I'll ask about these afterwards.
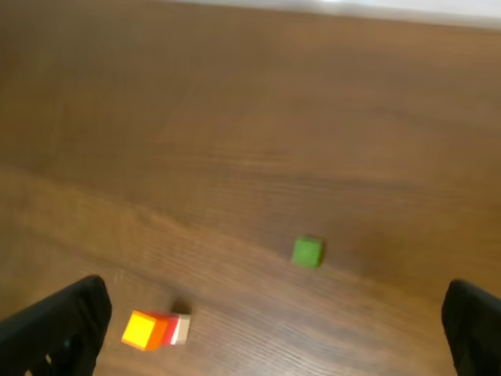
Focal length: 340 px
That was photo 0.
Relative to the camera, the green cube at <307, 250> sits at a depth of 36.2 cm.
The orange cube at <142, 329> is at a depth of 32.0 cm.
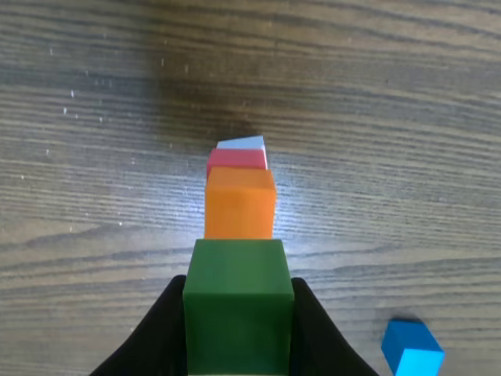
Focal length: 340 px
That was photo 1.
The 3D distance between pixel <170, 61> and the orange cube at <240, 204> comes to 9.9 cm.
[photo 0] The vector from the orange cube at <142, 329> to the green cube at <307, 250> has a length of 17.7 cm.
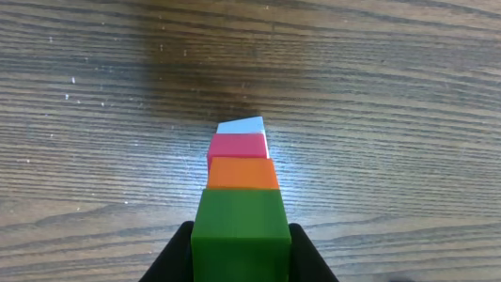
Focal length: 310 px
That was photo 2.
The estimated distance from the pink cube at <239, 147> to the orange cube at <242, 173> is 2.6 cm.
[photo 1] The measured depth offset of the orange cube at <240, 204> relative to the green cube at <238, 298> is 4.5 cm.
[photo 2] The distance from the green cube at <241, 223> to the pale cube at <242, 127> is 8.7 cm.
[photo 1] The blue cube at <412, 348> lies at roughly 21.5 cm from the camera.
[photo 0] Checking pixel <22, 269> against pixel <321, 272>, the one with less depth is pixel <321, 272>.
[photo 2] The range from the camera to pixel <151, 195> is 19.3 cm.
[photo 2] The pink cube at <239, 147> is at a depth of 13.8 cm.
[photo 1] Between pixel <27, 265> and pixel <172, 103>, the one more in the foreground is pixel <172, 103>.
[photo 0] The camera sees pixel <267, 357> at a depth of 35.2 cm.
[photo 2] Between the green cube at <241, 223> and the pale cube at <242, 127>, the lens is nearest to the green cube.
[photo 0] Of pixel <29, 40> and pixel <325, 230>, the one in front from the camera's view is pixel <325, 230>.
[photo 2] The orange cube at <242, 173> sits 11.4 cm from the camera.
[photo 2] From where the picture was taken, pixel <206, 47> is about 16.6 cm away.
